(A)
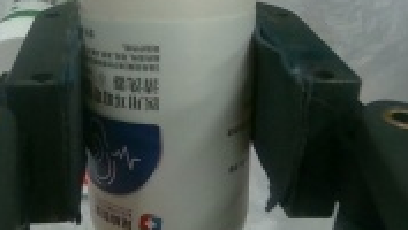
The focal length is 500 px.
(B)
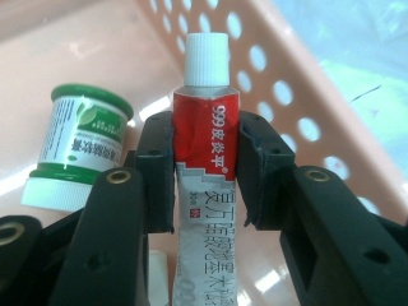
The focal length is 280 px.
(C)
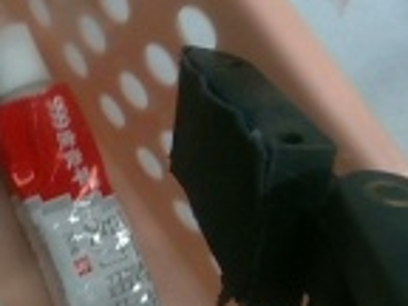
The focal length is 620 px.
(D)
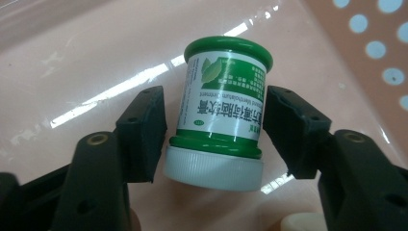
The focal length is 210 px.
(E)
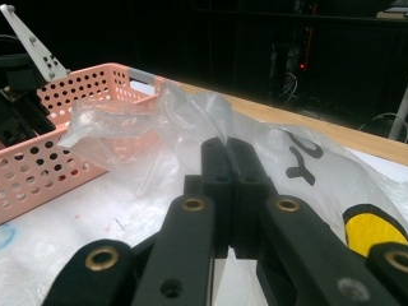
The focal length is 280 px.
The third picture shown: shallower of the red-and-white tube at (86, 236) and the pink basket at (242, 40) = pink basket
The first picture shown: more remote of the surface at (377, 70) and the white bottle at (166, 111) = surface at (377, 70)
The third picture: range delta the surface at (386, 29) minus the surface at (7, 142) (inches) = 2.8
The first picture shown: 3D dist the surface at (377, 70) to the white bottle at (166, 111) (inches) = 8.4
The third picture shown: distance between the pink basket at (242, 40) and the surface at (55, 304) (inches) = 3.3
